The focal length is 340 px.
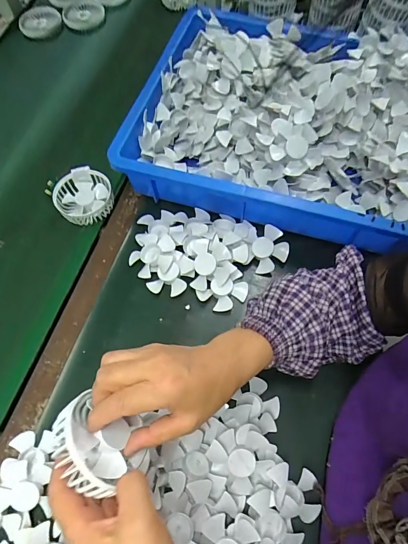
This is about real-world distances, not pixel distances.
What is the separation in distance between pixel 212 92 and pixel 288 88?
11.7cm

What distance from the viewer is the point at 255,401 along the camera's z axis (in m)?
0.399

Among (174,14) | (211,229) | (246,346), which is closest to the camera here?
(246,346)

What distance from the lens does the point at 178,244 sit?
52.3cm

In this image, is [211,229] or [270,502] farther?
[211,229]

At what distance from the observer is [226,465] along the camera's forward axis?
1.175 feet

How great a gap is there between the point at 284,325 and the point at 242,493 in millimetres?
199

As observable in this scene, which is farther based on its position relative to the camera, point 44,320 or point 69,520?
point 44,320

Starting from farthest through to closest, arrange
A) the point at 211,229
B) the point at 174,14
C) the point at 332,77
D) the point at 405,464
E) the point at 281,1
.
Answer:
the point at 174,14 > the point at 281,1 > the point at 332,77 > the point at 211,229 > the point at 405,464

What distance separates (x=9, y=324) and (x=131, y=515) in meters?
0.432

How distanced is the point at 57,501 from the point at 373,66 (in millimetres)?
722

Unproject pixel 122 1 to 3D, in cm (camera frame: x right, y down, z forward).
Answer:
(-18.7, -60.9, 88.1)

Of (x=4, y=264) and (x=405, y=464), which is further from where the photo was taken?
(x=4, y=264)

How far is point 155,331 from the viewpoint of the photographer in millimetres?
467

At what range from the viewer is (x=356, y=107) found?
0.545 m

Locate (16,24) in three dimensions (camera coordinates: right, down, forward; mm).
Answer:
(-412, -534, 842)

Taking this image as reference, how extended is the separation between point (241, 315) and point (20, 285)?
36.7cm

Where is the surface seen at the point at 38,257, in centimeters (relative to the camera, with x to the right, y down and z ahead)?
(-27.2, -1.7, 56.8)

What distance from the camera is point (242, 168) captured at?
21.74 inches

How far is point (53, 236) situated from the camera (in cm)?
57.2

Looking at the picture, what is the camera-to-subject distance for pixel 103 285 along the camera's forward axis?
500 mm

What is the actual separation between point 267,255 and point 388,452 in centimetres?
30.4

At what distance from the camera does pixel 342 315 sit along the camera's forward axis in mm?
372
